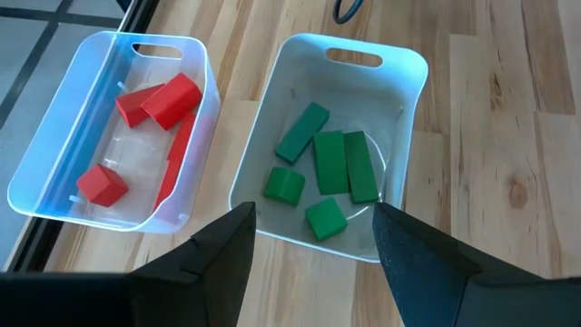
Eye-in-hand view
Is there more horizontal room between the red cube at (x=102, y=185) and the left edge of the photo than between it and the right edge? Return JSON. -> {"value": "no"}
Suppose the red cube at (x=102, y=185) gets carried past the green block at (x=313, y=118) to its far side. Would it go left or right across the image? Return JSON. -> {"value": "right"}
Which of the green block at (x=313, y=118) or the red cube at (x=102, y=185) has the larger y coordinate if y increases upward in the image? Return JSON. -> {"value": "the green block"}
